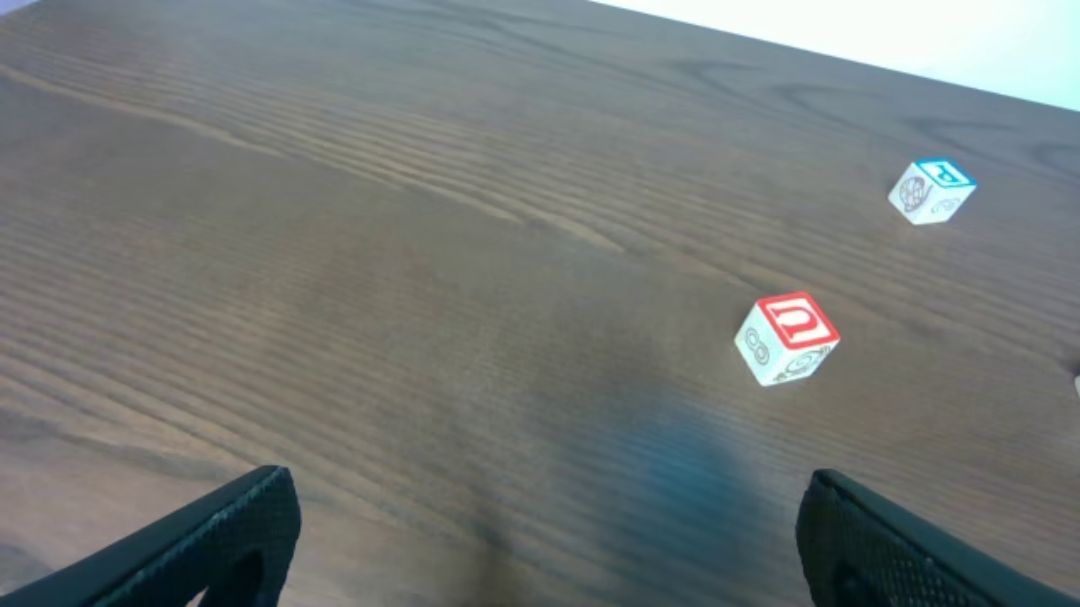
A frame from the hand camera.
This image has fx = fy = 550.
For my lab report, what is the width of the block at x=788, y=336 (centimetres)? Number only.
4.1

